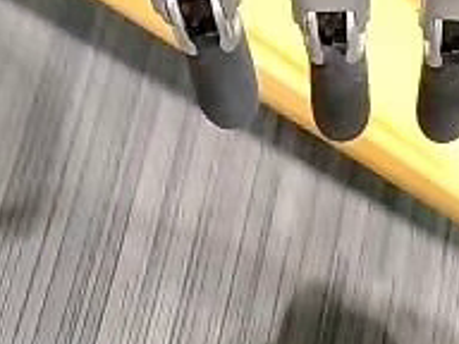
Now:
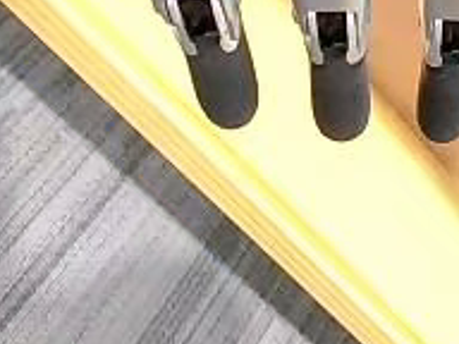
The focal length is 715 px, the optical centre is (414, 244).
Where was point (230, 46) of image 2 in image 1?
on the gripper
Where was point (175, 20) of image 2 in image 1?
on the gripper
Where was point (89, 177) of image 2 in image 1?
out of view
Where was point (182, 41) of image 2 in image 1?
on the gripper
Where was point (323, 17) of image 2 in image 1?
on the gripper
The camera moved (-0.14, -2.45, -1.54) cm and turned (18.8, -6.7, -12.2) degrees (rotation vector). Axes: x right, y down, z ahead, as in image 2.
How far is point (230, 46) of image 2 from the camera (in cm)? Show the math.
Same point in image 1: it moves with the camera, so can't triangulate
Estimated depth ≈ 14.6 cm
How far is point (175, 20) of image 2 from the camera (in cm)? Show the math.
Same point in image 1: it moves with the camera, so can't triangulate
Estimated depth ≈ 13.5 cm
